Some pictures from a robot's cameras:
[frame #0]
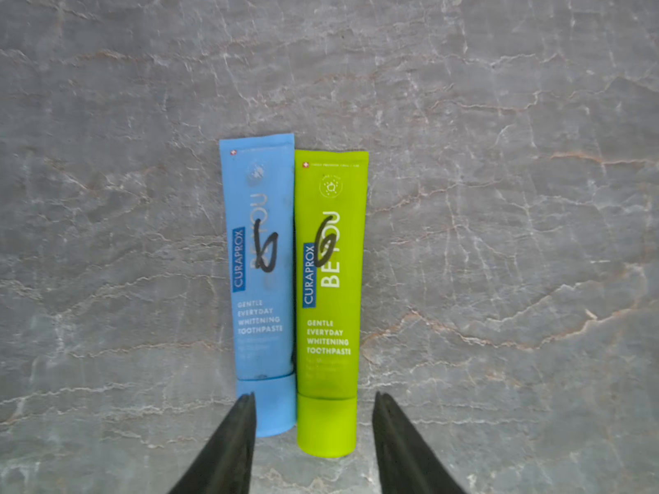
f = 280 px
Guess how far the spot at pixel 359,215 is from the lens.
15.9 cm
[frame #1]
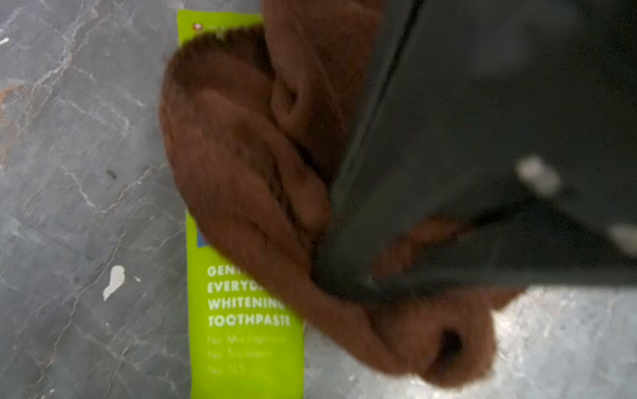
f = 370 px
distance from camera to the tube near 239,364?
8.5 cm
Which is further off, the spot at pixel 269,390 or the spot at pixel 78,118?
the spot at pixel 78,118
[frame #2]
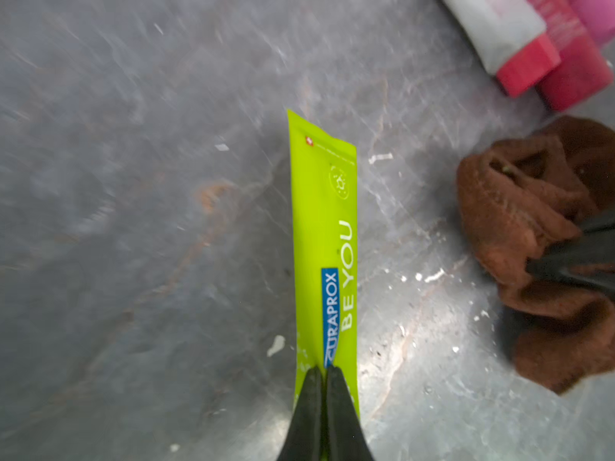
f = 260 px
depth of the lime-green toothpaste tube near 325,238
10.2 cm
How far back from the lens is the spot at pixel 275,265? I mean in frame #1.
9.3 cm
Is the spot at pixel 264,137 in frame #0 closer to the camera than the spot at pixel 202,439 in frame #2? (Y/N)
N
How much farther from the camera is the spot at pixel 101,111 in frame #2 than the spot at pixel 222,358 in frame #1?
5.8 cm
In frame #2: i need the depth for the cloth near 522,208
11.7 cm
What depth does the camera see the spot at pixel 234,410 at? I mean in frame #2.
13.4 cm
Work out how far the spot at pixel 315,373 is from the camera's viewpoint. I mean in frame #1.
12.0 cm
